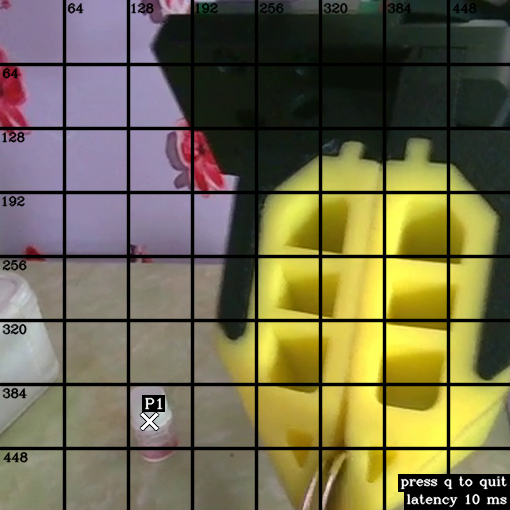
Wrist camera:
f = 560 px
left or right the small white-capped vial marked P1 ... left
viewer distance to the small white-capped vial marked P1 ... 38.5 cm
